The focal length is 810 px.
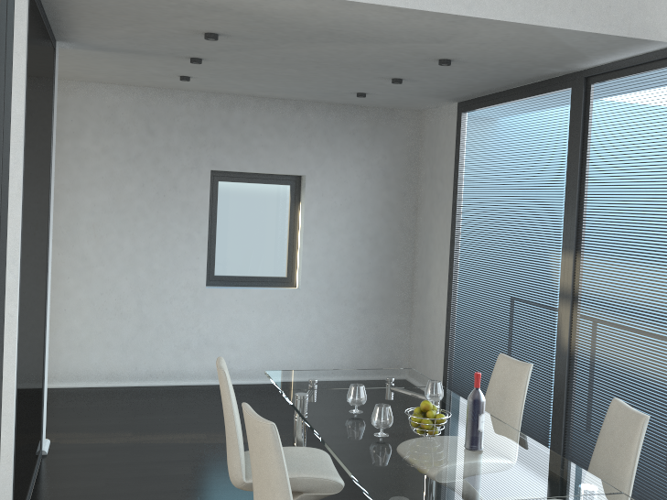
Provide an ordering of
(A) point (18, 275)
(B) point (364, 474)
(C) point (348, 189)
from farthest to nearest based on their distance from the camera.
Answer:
(C) point (348, 189)
(A) point (18, 275)
(B) point (364, 474)

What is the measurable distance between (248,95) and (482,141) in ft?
7.41

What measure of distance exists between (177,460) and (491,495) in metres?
3.07

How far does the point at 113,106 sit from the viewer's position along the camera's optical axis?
729 cm

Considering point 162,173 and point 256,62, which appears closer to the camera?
point 256,62

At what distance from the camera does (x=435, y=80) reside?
5.99 meters

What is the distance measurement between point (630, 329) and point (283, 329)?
386 cm

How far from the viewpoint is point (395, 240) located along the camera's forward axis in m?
8.06

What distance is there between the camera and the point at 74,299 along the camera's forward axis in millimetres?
7322

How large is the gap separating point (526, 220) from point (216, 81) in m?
2.79

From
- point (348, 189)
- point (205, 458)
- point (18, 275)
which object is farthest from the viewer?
point (348, 189)

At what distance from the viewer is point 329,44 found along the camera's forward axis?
16.0 ft

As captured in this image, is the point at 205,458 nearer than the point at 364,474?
No

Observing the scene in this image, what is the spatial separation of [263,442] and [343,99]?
16.2 ft

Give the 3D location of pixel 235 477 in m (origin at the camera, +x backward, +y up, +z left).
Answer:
(-3.77, -1.04, 0.45)

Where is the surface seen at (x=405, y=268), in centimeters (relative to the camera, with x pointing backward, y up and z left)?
(-811, -19, -73)

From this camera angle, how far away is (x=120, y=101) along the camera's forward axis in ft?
24.0

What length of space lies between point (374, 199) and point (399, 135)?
67 cm

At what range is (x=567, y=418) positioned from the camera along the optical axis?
5278 millimetres

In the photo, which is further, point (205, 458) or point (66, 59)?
point (66, 59)

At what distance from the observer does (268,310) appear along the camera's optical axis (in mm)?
7778

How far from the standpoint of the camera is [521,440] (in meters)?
3.58

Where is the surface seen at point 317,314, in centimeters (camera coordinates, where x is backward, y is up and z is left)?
(-790, -63, 16)
